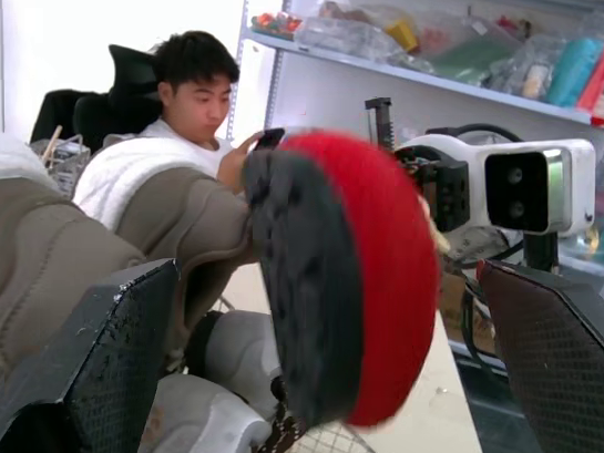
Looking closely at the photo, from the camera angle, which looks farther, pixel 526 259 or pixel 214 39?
pixel 214 39

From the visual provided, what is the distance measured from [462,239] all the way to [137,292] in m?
0.21

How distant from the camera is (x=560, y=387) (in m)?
0.07

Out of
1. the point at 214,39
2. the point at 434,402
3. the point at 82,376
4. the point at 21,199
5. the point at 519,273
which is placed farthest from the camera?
the point at 214,39

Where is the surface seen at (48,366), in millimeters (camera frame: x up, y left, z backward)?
(-20, 36, -60)

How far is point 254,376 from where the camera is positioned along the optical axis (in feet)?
0.81

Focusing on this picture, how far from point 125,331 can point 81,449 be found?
0.062 feet

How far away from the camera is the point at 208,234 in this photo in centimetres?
21.8

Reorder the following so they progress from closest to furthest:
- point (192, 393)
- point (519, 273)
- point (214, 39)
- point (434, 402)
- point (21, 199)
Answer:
1. point (519, 273)
2. point (21, 199)
3. point (192, 393)
4. point (434, 402)
5. point (214, 39)

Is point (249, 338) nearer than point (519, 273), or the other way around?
point (519, 273)

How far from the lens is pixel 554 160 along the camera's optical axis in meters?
0.21

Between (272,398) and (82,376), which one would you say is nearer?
(82,376)

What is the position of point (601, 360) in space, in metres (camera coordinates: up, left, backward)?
(-0.019, -0.043, -0.062)

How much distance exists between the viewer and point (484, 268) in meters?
0.10

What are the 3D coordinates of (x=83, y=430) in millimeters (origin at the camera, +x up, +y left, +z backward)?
(-28, 30, -59)

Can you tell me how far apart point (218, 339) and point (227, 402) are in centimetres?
6.2

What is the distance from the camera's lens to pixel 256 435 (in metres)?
0.19

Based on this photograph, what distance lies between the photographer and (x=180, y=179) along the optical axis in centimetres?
22.8

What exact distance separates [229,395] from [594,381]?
167 mm

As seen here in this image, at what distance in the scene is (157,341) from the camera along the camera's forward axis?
8.6cm

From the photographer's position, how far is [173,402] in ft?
0.63

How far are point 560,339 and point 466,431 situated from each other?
526 millimetres

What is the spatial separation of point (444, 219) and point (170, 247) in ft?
0.47
